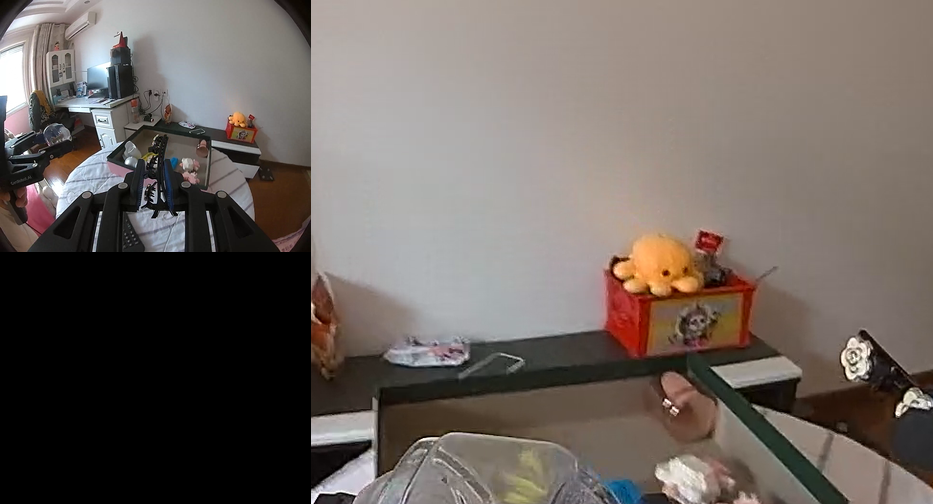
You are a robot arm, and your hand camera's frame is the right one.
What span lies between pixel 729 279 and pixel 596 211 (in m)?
0.374

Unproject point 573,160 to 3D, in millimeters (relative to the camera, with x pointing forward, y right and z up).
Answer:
(1418, -112, 220)

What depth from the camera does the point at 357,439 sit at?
973 millimetres

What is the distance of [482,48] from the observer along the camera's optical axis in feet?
4.195

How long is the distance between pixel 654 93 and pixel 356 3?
741 millimetres

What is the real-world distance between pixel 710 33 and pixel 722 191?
1.391ft

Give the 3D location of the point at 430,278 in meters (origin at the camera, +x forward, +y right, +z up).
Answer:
(1.338, -0.448, -0.058)

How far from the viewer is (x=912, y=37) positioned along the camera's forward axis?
5.860 ft

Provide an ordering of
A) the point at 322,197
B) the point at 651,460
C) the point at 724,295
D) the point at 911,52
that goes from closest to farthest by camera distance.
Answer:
1. the point at 651,460
2. the point at 322,197
3. the point at 724,295
4. the point at 911,52

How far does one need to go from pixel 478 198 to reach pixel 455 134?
0.158m

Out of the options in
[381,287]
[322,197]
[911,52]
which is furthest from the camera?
[911,52]

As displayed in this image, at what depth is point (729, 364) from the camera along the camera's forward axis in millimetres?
1355

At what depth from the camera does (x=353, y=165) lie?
121.5 centimetres

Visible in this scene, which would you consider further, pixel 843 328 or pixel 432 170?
pixel 843 328

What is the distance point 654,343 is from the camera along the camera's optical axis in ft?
4.481

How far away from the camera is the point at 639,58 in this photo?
143.2 cm

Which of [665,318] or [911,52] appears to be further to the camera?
[911,52]

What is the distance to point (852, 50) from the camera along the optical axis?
1690 mm

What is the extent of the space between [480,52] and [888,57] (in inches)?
51.67

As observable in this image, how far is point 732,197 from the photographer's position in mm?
1614

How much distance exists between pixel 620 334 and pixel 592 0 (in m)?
0.827

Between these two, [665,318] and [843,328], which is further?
[843,328]

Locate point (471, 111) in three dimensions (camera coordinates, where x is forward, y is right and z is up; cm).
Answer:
(129.8, -32.9, 32.6)
